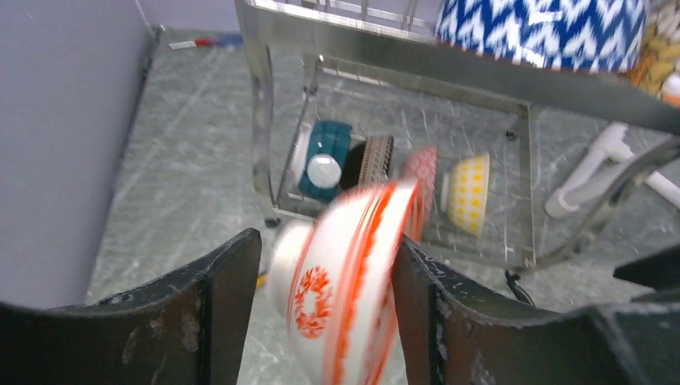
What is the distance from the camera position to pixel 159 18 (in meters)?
0.669

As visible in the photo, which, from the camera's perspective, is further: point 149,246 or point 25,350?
point 149,246

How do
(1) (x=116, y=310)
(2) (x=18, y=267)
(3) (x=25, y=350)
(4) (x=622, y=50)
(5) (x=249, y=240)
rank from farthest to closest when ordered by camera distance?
1. (2) (x=18, y=267)
2. (4) (x=622, y=50)
3. (5) (x=249, y=240)
4. (1) (x=116, y=310)
5. (3) (x=25, y=350)

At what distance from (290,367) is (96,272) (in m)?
0.305

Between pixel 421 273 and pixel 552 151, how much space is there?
2.169 ft

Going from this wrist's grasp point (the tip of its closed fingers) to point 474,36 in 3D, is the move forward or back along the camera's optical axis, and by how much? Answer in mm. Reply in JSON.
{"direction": "forward", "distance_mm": 28}

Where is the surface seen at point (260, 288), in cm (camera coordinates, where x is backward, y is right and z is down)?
(-49.4, -11.3, 13.4)

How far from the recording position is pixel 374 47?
21.2 centimetres

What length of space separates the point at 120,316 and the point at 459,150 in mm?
623

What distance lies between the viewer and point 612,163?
63.3 centimetres

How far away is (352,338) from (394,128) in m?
0.523

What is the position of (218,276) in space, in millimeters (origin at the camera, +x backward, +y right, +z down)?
(-94, -33, 22)

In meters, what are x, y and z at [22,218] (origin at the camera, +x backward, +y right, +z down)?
(-0.392, -0.362, 0.027)

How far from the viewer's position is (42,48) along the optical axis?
41.6cm

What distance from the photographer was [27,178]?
1.303ft

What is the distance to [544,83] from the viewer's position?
202 mm

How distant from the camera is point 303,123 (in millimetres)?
607

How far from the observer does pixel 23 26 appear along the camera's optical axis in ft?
1.286

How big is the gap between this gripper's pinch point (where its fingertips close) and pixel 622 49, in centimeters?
16.7

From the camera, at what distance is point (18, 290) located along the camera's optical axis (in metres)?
0.389

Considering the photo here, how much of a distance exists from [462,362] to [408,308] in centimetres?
4.4

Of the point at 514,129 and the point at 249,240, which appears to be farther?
the point at 514,129

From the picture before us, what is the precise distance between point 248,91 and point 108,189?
0.919ft

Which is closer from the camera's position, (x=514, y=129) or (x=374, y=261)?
(x=374, y=261)

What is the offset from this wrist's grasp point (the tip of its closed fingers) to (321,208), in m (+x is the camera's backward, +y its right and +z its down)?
(-0.395, -0.022, 0.004)

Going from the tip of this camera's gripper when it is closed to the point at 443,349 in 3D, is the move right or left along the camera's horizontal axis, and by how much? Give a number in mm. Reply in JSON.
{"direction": "right", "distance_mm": 28}

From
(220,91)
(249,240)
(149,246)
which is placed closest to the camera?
(249,240)
